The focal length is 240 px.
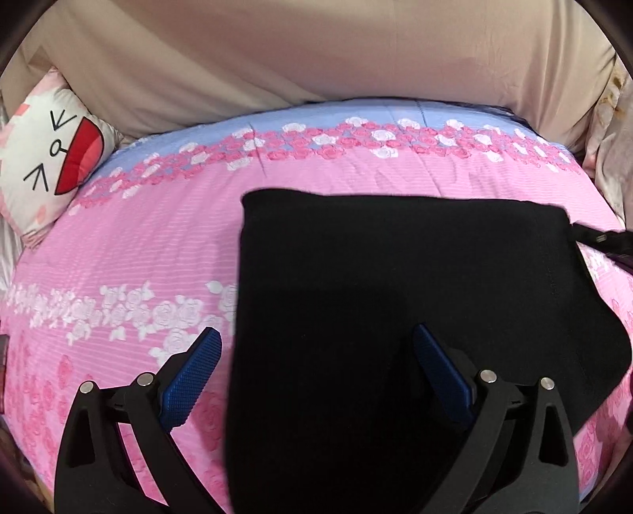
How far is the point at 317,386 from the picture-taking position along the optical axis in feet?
0.352

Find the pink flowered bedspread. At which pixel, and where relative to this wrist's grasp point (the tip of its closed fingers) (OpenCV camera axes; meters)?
(139, 257), offset (-0.182, -0.034, 0.074)

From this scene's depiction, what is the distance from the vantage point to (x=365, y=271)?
0.456 ft

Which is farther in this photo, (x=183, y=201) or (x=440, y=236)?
(x=183, y=201)

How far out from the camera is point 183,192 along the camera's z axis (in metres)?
0.267

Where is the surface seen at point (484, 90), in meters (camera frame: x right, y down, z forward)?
(0.335, -0.330, 0.308)

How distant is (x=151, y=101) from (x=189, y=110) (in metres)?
0.092

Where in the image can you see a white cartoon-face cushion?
(48, 166)

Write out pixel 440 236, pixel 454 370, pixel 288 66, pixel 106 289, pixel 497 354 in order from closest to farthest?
pixel 454 370 < pixel 497 354 < pixel 440 236 < pixel 106 289 < pixel 288 66

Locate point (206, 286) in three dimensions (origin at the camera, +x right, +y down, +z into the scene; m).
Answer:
(-0.086, 0.024, 0.179)

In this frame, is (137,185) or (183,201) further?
(137,185)

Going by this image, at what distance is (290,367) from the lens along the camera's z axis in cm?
11.4

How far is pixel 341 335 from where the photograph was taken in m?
0.121

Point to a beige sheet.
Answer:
(317, 59)

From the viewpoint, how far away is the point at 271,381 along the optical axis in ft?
0.362

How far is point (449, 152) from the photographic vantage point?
28.7 centimetres

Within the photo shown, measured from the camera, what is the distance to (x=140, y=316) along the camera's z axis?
0.164m

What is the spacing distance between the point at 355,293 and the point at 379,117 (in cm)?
35.7

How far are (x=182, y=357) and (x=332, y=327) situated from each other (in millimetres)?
76

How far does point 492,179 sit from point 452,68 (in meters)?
0.219
